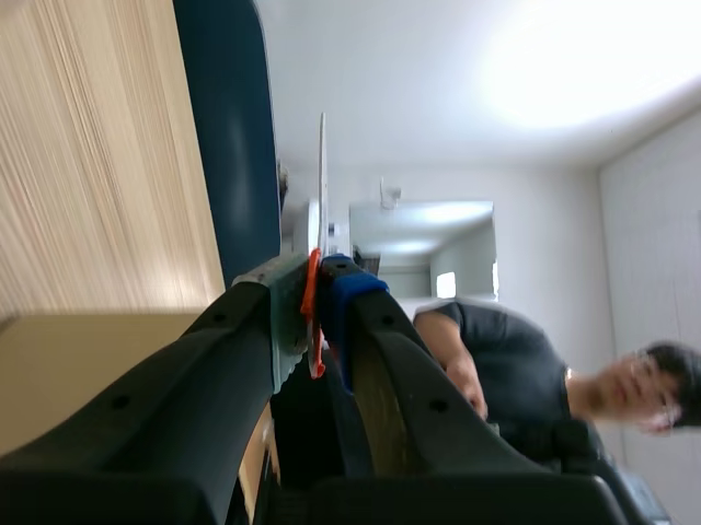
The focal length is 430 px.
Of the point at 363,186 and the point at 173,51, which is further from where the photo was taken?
the point at 363,186

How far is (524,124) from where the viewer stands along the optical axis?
2.12m

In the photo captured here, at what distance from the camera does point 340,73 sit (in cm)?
170.2

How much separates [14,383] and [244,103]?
45.2 centimetres

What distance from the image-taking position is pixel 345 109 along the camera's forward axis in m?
2.01

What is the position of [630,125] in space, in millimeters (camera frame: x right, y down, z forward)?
(1368, -677, 2116)

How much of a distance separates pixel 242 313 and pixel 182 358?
19mm

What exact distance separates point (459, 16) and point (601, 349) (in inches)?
84.63

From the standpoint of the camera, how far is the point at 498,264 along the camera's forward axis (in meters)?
2.69

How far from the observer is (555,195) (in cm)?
271.6

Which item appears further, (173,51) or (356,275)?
(173,51)

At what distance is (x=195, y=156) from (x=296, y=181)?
2313 mm

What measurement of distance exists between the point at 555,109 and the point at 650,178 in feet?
2.40

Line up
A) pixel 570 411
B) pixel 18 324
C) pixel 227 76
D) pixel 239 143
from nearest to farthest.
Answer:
pixel 18 324
pixel 227 76
pixel 239 143
pixel 570 411

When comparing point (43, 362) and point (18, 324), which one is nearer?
point (43, 362)

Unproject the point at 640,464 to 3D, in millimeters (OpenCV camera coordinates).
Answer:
(1565, 1131, 2332)

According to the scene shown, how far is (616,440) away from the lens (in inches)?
97.74

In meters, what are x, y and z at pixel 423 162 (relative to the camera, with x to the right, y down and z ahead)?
(0.411, -0.607, 2.658)

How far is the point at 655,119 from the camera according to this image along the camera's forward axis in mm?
2043

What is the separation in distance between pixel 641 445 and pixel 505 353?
192.3cm

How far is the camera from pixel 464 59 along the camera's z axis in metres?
1.60

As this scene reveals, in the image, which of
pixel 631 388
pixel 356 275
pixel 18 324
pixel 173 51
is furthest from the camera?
pixel 631 388

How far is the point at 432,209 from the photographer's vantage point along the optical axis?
275.5cm
